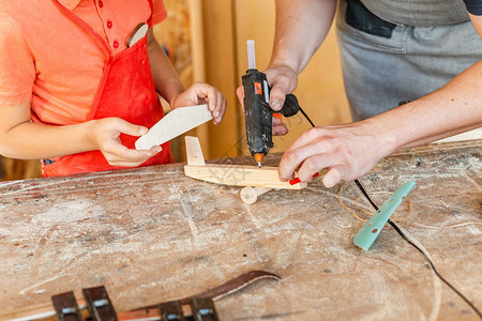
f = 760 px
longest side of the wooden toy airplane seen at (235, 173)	0.192 metres.
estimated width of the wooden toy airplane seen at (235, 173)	0.032 metres.
